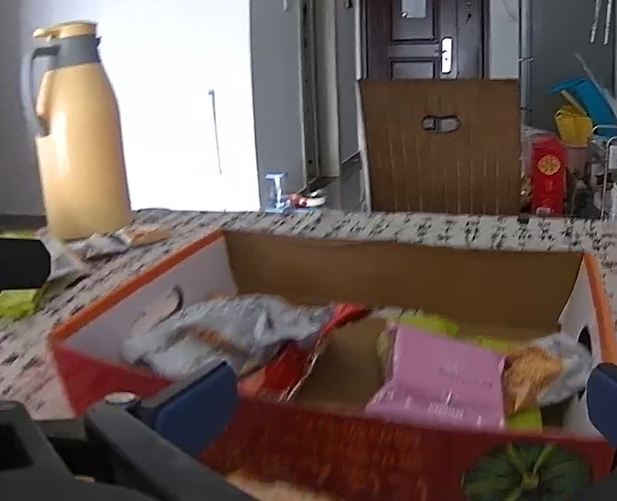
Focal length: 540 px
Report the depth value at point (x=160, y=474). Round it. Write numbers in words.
seven centimetres
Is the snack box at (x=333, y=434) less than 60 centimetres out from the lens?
yes
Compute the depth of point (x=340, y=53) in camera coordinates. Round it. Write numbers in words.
four hundred nineteen centimetres
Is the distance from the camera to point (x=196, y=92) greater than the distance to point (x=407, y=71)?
no
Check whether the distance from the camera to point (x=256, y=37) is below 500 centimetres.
yes
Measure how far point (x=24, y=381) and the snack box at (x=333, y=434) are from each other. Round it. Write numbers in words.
thirty centimetres
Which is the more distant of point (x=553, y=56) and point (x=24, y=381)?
point (x=553, y=56)
